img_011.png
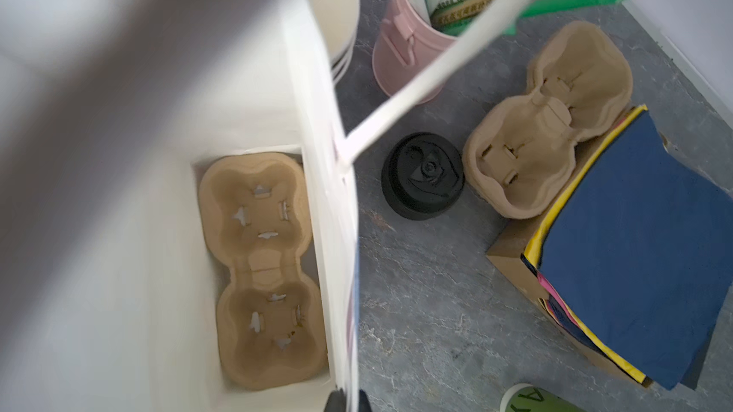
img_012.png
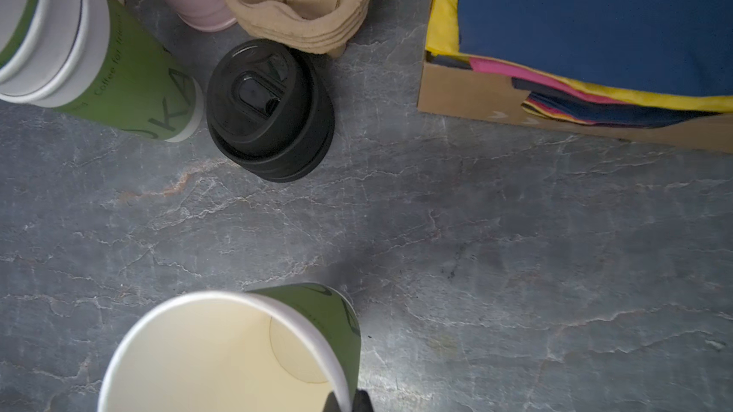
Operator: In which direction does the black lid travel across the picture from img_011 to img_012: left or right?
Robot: Left
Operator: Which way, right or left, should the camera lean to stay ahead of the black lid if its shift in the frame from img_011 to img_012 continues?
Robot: Left
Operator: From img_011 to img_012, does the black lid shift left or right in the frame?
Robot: Left
